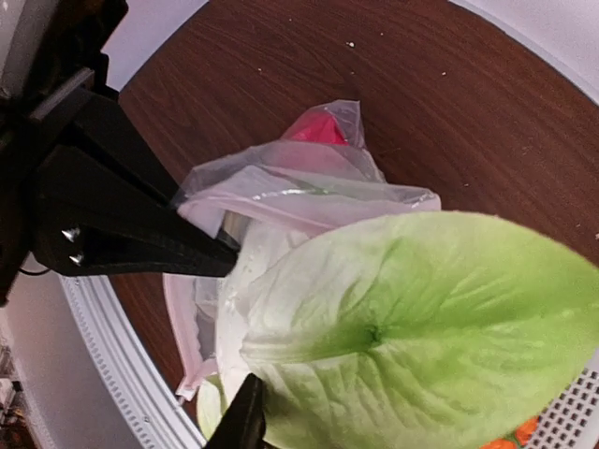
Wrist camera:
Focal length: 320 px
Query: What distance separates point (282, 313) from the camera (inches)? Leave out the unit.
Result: 3.6
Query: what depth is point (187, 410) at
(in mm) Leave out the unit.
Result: 364
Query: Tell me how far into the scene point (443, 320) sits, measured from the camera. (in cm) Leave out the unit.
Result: 7.6
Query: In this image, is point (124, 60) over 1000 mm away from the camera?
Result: No.
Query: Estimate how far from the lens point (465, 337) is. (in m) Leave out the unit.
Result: 0.071
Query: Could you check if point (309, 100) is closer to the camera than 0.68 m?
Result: Yes.
